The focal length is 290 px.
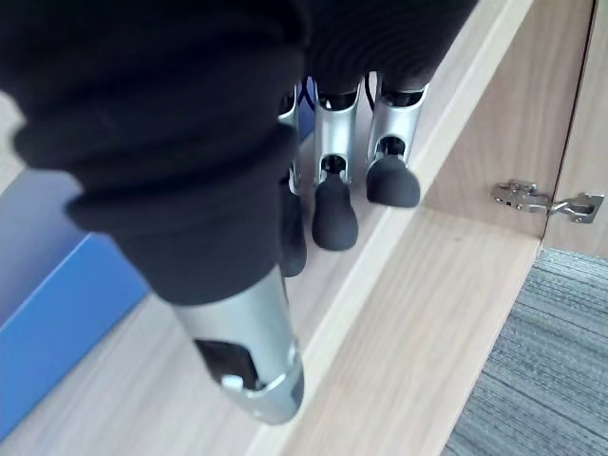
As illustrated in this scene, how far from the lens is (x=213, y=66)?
0.130 ft

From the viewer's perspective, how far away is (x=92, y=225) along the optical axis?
0.045 metres

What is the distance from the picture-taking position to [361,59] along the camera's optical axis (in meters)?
0.072

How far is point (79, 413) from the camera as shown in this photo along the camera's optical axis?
0.436ft

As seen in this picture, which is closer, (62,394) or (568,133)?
(62,394)

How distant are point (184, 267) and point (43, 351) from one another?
0.424 feet

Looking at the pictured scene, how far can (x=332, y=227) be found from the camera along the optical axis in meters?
0.102

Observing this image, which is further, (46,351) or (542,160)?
(542,160)

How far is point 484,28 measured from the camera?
10.8 cm

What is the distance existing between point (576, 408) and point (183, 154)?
528mm

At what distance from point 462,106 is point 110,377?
0.618 ft

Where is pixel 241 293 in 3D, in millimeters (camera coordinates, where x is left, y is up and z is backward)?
(10, -10, -55)

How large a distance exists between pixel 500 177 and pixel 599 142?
0.317ft

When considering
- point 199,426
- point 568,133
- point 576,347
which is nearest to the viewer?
point 199,426

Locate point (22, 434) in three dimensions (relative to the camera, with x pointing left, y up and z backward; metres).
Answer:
(0.132, -0.094, -0.133)

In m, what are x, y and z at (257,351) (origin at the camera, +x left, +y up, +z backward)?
(0.008, -0.024, -0.063)

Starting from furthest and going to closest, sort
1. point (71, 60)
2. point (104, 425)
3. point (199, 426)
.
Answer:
point (104, 425) → point (199, 426) → point (71, 60)

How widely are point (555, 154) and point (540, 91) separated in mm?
66

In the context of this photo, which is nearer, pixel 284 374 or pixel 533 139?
pixel 284 374

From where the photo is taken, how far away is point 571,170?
0.817 ft

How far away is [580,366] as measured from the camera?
36.5cm

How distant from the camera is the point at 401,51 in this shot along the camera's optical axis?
0.070 m

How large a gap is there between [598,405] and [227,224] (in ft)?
1.710
